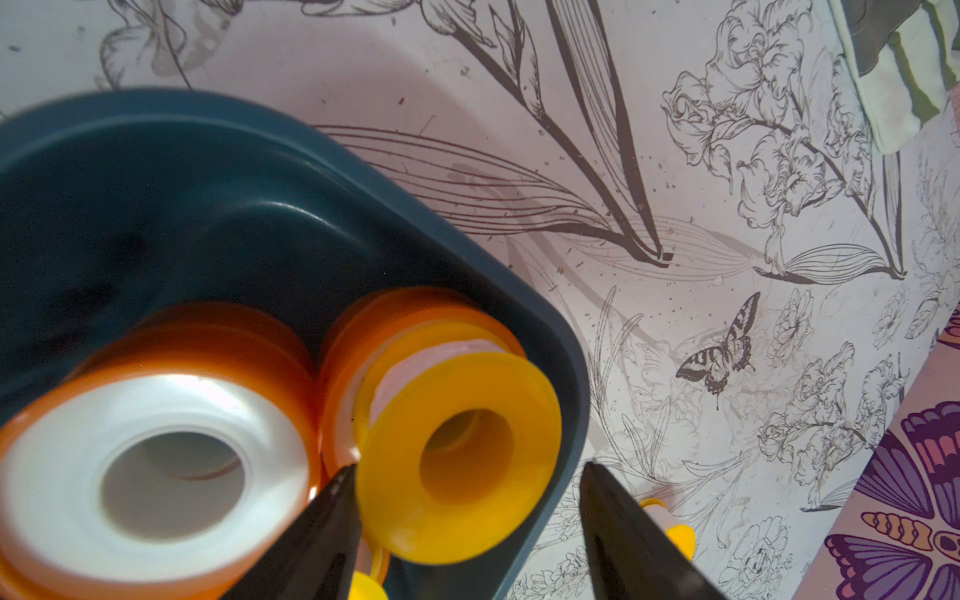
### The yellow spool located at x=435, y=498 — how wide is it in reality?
That'd be about 58 millimetres.

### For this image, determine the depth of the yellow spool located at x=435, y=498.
That's 90 millimetres.

